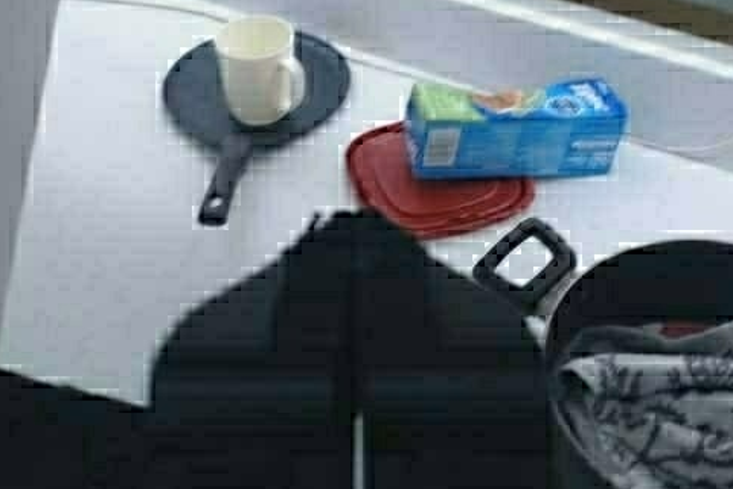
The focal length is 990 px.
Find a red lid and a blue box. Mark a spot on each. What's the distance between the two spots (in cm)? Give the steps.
Red lid: at (433, 209), depth: about 82.4 cm
Blue box: at (558, 130), depth: about 81.9 cm
Offset across the image: about 12.3 cm
Depth offset = 82.4 - 81.9 = 0.5 cm
Total distance = sqrt(offset across the image^2 + depth offset^2) = sqrt(12.3^2 + 0.5^2) = 12.3 cm
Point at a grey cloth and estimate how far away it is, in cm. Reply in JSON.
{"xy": [707, 422], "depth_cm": 60.2}
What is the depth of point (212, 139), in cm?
90.1
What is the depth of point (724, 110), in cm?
81.3
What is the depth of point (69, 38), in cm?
103.0
